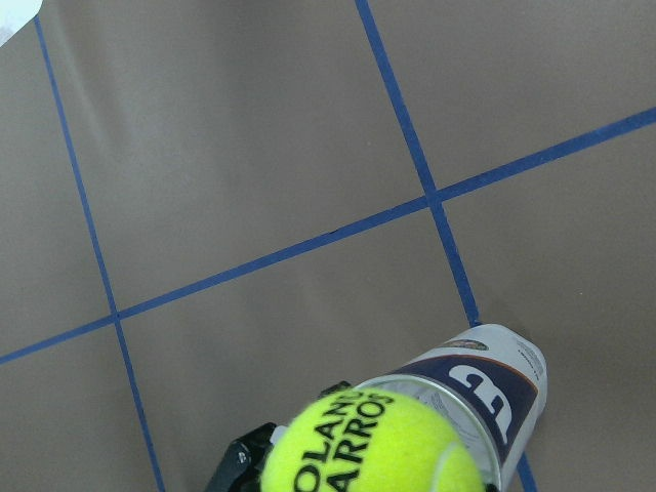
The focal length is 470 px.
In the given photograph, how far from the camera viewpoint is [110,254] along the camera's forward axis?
557mm

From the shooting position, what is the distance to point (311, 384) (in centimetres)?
44.6

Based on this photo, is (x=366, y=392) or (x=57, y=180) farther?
(x=57, y=180)

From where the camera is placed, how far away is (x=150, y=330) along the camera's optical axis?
21.06 inches

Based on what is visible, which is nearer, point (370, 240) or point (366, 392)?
point (366, 392)

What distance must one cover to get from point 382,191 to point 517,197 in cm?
10.7

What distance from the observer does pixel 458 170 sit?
0.376m

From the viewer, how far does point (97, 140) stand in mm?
556

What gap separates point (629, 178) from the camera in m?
0.326

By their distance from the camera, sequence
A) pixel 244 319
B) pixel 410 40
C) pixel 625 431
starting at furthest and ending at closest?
pixel 244 319 > pixel 410 40 > pixel 625 431

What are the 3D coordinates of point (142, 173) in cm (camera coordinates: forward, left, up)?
(52.6, 20.6, 7.9)

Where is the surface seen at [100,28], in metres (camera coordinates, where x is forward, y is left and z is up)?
(0.544, 0.262, 0.249)

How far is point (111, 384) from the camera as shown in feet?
1.865

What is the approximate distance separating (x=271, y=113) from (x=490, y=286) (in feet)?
0.830

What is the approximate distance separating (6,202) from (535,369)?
0.676 m

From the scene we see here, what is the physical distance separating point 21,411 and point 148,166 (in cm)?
41.1

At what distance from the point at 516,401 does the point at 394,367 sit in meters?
0.166

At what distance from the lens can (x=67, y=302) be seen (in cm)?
59.6

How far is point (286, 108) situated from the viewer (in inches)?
17.39

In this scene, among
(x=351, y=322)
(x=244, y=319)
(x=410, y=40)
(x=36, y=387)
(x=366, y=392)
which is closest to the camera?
(x=366, y=392)

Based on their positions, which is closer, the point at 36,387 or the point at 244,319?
the point at 244,319

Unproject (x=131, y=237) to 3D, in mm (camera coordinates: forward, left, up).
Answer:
(540, 224, 8)

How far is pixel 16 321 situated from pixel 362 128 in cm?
55.1
